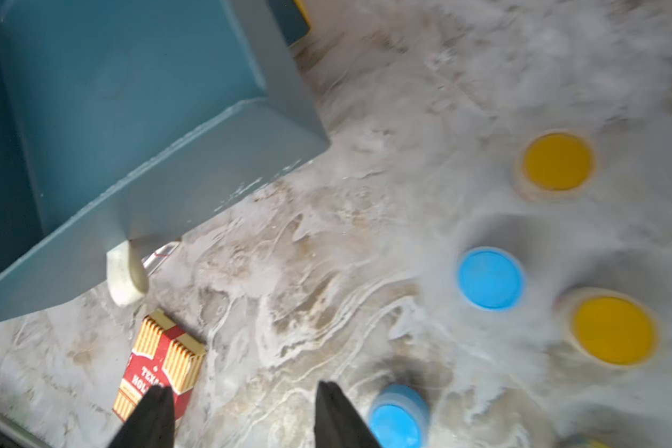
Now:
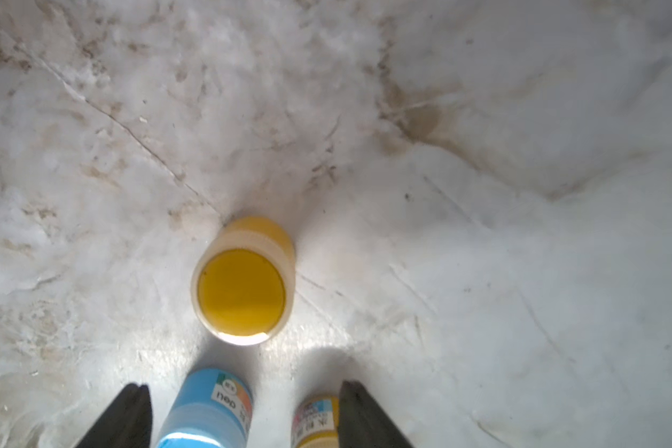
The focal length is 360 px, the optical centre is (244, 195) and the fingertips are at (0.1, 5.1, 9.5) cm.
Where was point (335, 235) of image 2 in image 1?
[620, 162]
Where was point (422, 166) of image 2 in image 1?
out of view
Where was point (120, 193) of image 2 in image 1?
[446, 124]
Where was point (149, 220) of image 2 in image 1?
[463, 142]
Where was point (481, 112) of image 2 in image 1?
out of view
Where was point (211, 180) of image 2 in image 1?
[518, 121]
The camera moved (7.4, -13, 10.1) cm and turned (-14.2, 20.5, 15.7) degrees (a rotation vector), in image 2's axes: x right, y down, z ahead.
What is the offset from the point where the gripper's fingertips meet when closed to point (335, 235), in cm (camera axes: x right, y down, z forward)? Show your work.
Same point in image 1: (620, 162)
Lens distortion: small
Without the rotation = (620, 162) rotated by (14.2, -20.5, -15.7) degrees = (407, 17)
Parallax in y = 17 - 235 = -218 px
Pixels from centre = 17 - 195 = -178 px
Depth = (focal length · move down - pixels from centre · move ahead) / parallax = (360 · (-13) - (-178) · 10.1) / (-218) = (-4680 - (-1797.8)) / (-218) = -2882.2 / (-218) = 13.2 cm
Right of the camera ≈ 3.3 cm
Down from the camera ≈ 1.3 cm
Offset = (right, down, depth) - fingertips = (3.3, 1.3, 13.2) - (0.1, 5.1, 9.5) = (3.2, -3.8, 3.7) cm
Between the fingers? no
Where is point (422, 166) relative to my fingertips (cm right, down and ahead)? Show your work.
Same point in image 1: out of view, so can't triangulate
Depth by eye ≈ 13.0 cm
Right of the camera = (x - centre x) · depth / focal length = (422 - 244) · 13.0 / 360 = 6.4 cm
Down from the camera = (y - centre y) · depth / focal length = (166 - 195) · 13.0 / 360 = -1.0 cm
Offset = (right, down, depth) - fingertips = (6.4, -1.0, 13.0) - (0.1, 5.1, 9.5) = (6.3, -6.1, 3.5) cm
Between the fingers? no
